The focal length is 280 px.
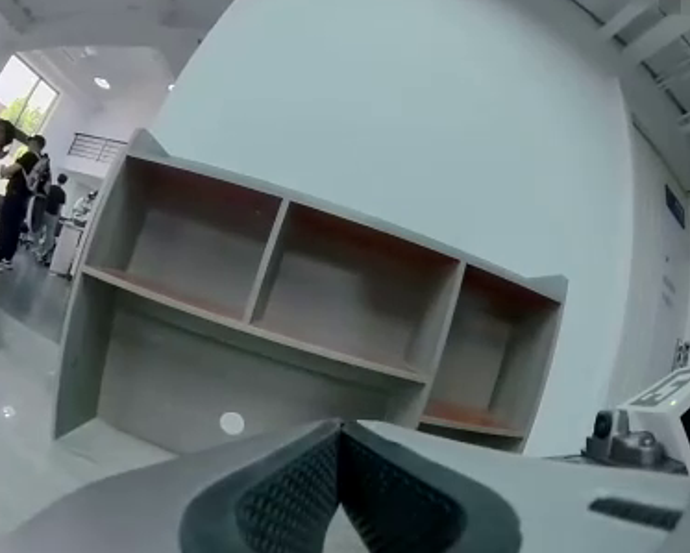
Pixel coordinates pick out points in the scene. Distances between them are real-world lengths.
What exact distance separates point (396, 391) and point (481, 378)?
0.751 ft

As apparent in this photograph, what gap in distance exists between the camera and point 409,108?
2.078ft

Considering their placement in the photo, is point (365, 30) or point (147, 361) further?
point (365, 30)

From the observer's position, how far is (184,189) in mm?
523

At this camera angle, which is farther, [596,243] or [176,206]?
[596,243]

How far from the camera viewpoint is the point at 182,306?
15.71 inches

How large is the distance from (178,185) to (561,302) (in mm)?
819

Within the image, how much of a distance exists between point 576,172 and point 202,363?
1.150 m

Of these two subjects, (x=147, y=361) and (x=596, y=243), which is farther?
(x=596, y=243)

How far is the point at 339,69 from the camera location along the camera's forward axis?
615mm

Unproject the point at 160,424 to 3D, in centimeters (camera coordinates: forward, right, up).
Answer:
(48.8, -39.8, -31.5)

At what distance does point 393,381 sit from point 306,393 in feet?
0.590

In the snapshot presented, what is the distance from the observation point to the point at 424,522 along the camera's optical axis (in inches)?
2.28

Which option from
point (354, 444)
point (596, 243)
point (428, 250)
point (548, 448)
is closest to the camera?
point (354, 444)

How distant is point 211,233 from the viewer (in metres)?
0.542

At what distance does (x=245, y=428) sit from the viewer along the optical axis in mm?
515

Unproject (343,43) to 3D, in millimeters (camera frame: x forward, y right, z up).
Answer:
(627, -4, 623)

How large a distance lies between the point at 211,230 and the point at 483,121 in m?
0.739

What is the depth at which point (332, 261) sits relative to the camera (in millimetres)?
567

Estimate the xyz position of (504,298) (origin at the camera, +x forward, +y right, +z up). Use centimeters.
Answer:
(58.2, 36.0, -4.8)

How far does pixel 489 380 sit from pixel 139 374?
0.790 meters

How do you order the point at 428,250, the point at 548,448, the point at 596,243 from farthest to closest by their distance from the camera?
the point at 596,243, the point at 548,448, the point at 428,250

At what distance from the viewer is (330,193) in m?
0.582
